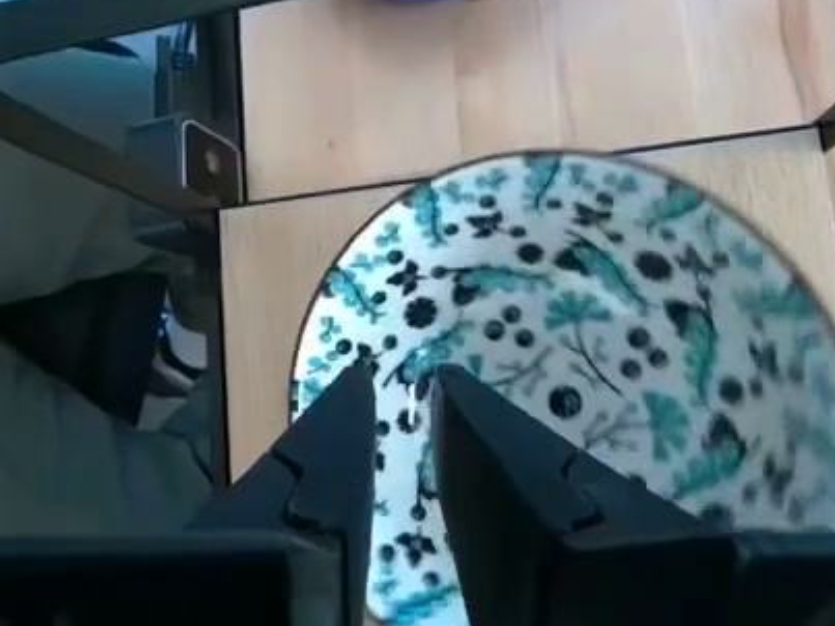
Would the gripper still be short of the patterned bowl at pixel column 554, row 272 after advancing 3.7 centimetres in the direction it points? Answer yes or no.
yes
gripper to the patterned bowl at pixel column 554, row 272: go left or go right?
right
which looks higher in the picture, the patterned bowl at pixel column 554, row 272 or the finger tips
the patterned bowl at pixel column 554, row 272
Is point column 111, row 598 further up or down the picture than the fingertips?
down
